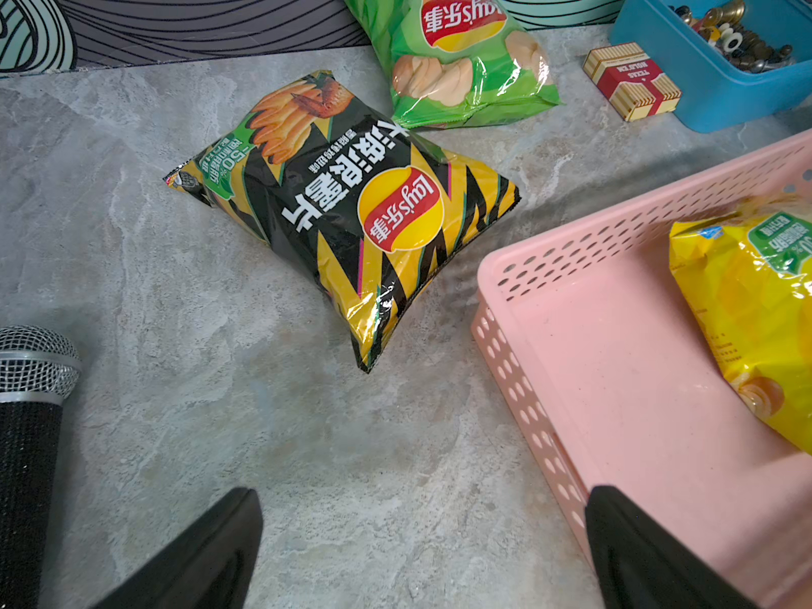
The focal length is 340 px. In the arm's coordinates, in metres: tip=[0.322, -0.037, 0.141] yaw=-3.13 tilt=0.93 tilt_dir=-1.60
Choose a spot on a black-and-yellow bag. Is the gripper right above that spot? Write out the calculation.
Black-and-yellow bag: at (366, 204)
Spot straight below the gripper: (410, 497)
Offset right in the picture: about -0.033 m
Offset up in the picture: about 0.159 m
Picture right, in the arm's axes = (cos(yaw), sin(yaw)) = (cos(-3.13), sin(-3.13)) = (-1.000, -0.012)
Picture up, in the arm's axes = (-sin(yaw), cos(yaw)) = (0.012, -1.000)
Move = offset right * picture right + offset up * picture up = -0.033 * (-1.000, -0.012) + 0.159 * (0.012, -1.000) = (0.035, -0.159) m
Target = tip + move = (0.322, -0.037) + (0.035, -0.159) = (0.357, -0.196) m
Distance to move = sqrt(0.035^2 + (-0.159)^2) = 0.163 m
Lined up (within 0.02 m)? 0.163 >= 0.02, so no
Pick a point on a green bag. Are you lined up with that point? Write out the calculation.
Green bag: at (464, 64)
Spot straight below the gripper: (410, 497)
Offset right in the picture: about 0.040 m
Offset up in the picture: about 0.308 m
Picture right, in the arm's axes = (cos(yaw), sin(yaw)) = (cos(-3.13), sin(-3.13)) = (-1.000, -0.012)
Picture up, in the arm's axes = (-sin(yaw), cos(yaw)) = (0.012, -1.000)
Move = offset right * picture right + offset up * picture up = 0.040 * (-1.000, -0.012) + 0.308 * (0.012, -1.000) = (-0.036, -0.308) m
Target = tip + move = (0.322, -0.037) + (-0.036, -0.308) = (0.286, -0.345) m
Distance to move = sqrt((-0.036)^2 + (-0.308)^2) = 0.310 m
Lined up (within 0.02 m)? 0.310 >= 0.02, so no
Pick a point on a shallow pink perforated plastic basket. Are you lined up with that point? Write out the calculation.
Shallow pink perforated plastic basket: at (630, 415)
Spot straight below the gripper: (410, 497)
Offset right in the picture: about 0.158 m
Offset up in the picture: about 0.049 m
Picture right, in the arm's axes = (cos(yaw), sin(yaw)) = (cos(-3.13), sin(-3.13)) = (-1.000, -0.012)
Picture up, in the arm's axes = (-sin(yaw), cos(yaw)) = (0.012, -1.000)
Move = offset right * picture right + offset up * picture up = 0.158 * (-1.000, -0.012) + 0.049 * (0.012, -1.000) = (-0.157, -0.051) m
Target = tip + move = (0.322, -0.037) + (-0.157, -0.051) = (0.165, -0.088) m
Distance to move = sqrt((-0.157)^2 + (-0.051)^2) = 0.165 m
Lined up (within 0.02 m)? 0.165 >= 0.02, so no
